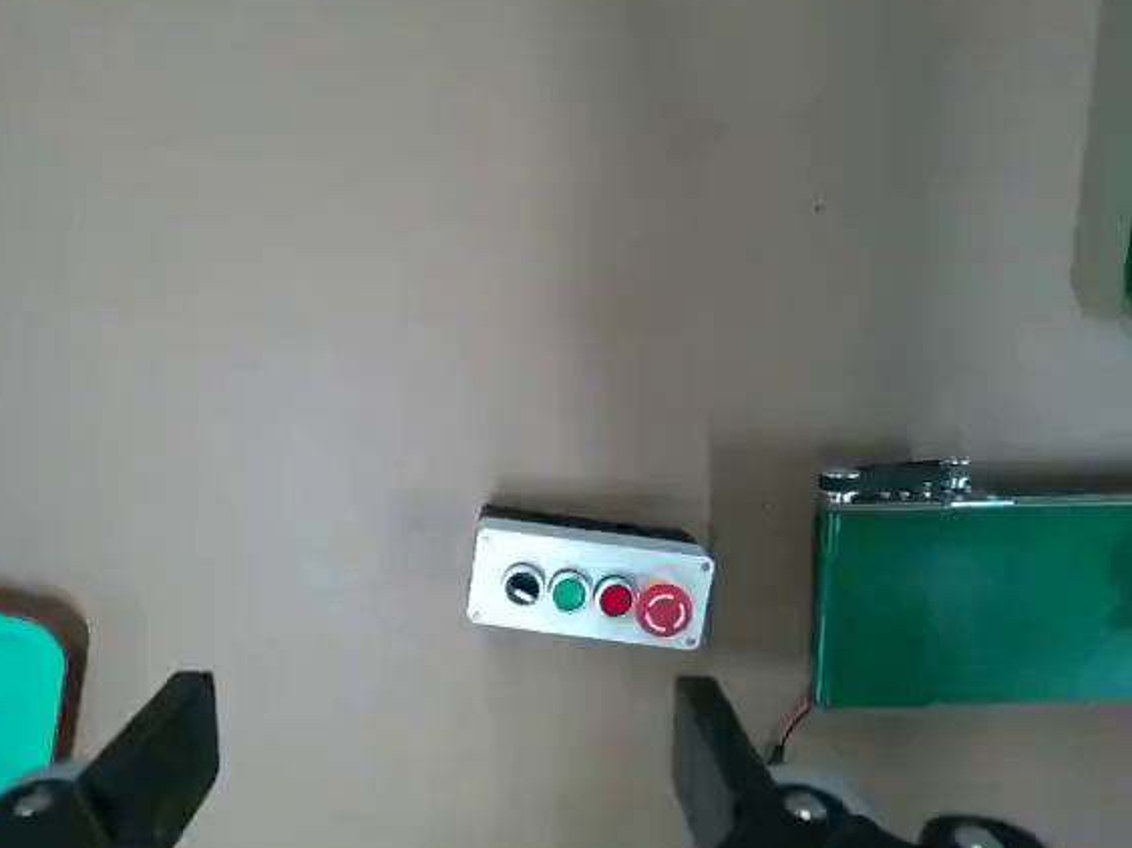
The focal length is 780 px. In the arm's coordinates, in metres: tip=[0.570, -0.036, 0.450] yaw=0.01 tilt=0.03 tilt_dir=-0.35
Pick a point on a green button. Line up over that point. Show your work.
Green button: at (566, 593)
Spot straight below the gripper: (474, 420)
Gap right in the picture ~ 0.063 m
Gap up in the picture ~ -0.115 m
Picture right, in the arm's axes = (cos(yaw), sin(yaw)) = (cos(0.01), sin(0.01)) = (1.000, 0.010)
Picture up, in the arm's axes = (-sin(yaw), cos(yaw)) = (-0.010, 1.000)
Move = gap right * picture right + gap up * picture up = 0.063 * (1.000, 0.010) + (-0.115) * (-0.010, 1.000) = (0.064, -0.114) m
Target = tip + move = (0.570, -0.036) + (0.064, -0.114) = (0.634, -0.150) m
Length of the move = sqrt(0.064**2 + (-0.114)**2) = 0.131 m
Lined up before the move (within 0.02 m)? 0.131 >= 0.02, so no
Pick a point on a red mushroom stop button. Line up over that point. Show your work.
Red mushroom stop button: at (664, 609)
Spot straight below the gripper: (474, 420)
Gap right in the picture ~ 0.131 m
Gap up in the picture ~ -0.123 m
Picture right, in the arm's axes = (cos(yaw), sin(yaw)) = (cos(0.01), sin(0.01)) = (1.000, 0.010)
Picture up, in the arm's axes = (-sin(yaw), cos(yaw)) = (-0.010, 1.000)
Move = gap right * picture right + gap up * picture up = 0.131 * (1.000, 0.010) + (-0.123) * (-0.010, 1.000) = (0.132, -0.122) m
Target = tip + move = (0.570, -0.036) + (0.132, -0.122) = (0.702, -0.158) m
Length of the move = sqrt(0.132**2 + (-0.122)**2) = 0.180 m
Lined up before the move (within 0.02 m)? 0.180 >= 0.02, so no
